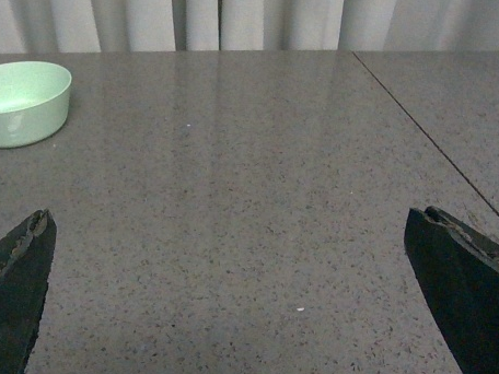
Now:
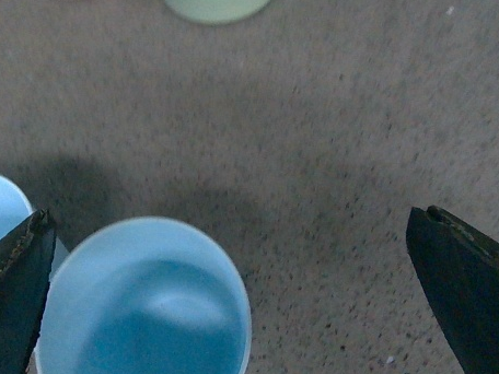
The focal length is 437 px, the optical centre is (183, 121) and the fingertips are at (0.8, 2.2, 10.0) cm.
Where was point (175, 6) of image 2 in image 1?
out of view
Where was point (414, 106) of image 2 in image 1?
[163, 180]
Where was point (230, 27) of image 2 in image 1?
[25, 148]
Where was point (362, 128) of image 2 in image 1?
[125, 198]
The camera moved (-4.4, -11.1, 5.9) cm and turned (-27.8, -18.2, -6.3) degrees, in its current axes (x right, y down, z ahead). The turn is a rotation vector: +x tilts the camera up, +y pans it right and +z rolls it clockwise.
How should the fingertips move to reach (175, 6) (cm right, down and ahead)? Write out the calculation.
Same point in image 1: out of view, so can't triangulate
Depth ≈ 33.4 cm
Right of the camera = (x − centre x) × depth / focal length = (175 − 183) × 33.4 / 437 = -0.6 cm
Down from the camera = (y − centre y) × depth / focal length = (6 − 121) × 33.4 / 437 = -8.8 cm
Offset = (right, down, depth) − fingertips = (-0.6, -8.8, 33.4) − (0.8, 2.2, 10.0) = (-1.4, -11.0, 23.4) cm
Is that point where the fingertips would close? no
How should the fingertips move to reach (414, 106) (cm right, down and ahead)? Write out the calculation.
Same point in image 1: (163, 180)
Lens distortion: small
Corrected for the turn = (163, 180) rotated by (27.8, 18.2, 6.3) degrees = (316, -37)
Shift in y = -37 − 106 = -143 px
Pixels from centre = -37 − 121 = -158 px
Depth = (focal length × move down − pixels from centre × move ahead) / shift = (437 × (-11.1) − (-158) × 5.9) / (-143) = (-4850.7 − (-932.2)) / (-143) = -3918.5 / (-143) = 27.4 cm
Right of the camera = (x − centre x) × depth / focal length = (414 − 183) × 27.4 / 437 = 14.5 cm
Down from the camera = (y − centre y) × depth / focal length = (106 − 121) × 27.4 / 437 = -0.9 cm
Offset = (right, down, depth) − fingertips = (14.5, -0.9, 27.4) − (0.8, 2.2, 10.0) = (13.7, -3.1, 17.4) cm
Is that point where the fingertips would close? no
